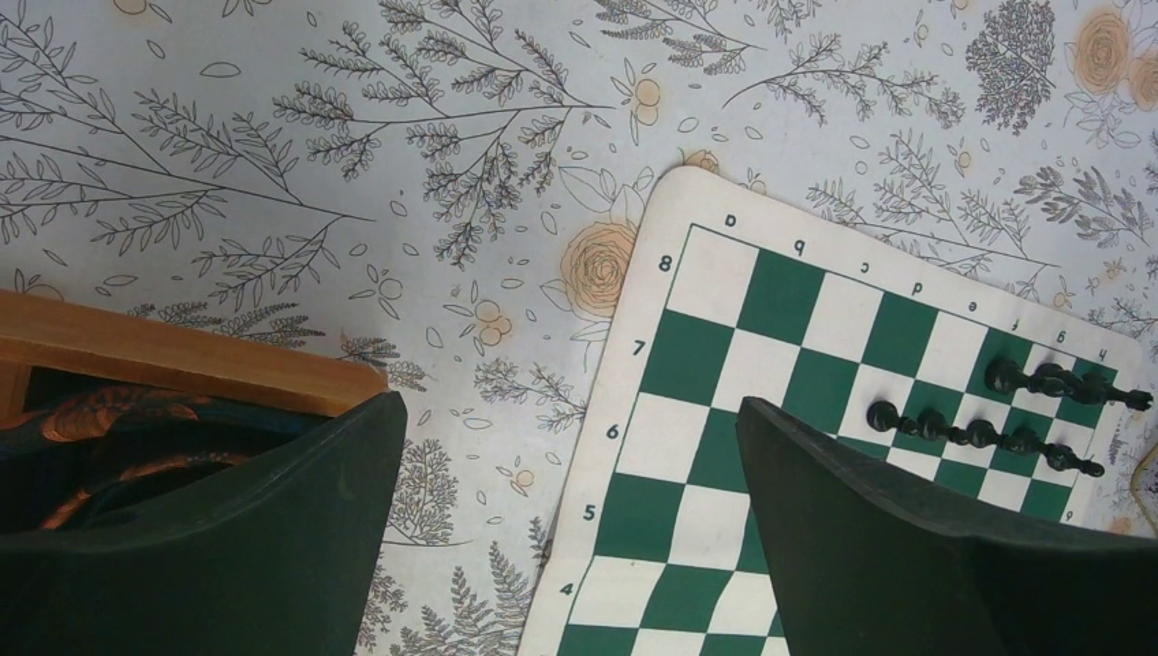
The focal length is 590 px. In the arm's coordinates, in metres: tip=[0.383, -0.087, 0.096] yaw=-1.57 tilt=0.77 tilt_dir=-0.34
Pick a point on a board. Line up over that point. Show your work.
Board: at (781, 310)
Where the gripper would land: (505, 348)
Offset right in the picture ≈ 0.126 m
Offset up in the picture ≈ 0.012 m
Picture right, in the arm's axes = (cos(yaw), sin(yaw)) = (cos(-1.57), sin(-1.57)) = (0.001, -1.000)
Picture up, in the arm's axes = (-sin(yaw), cos(yaw)) = (1.000, 0.001)
Move = offset right × picture right + offset up × picture up = 0.126 × (0.001, -1.000) + 0.012 × (1.000, 0.001) = (0.012, -0.126) m
Target = tip + move = (0.383, -0.087) + (0.012, -0.126) = (0.395, -0.213) m
Length of the move = √(0.012² + (-0.126)²) = 0.127 m
Lined up to begin with (within 0.02 m)? 0.127 ≥ 0.02, so no
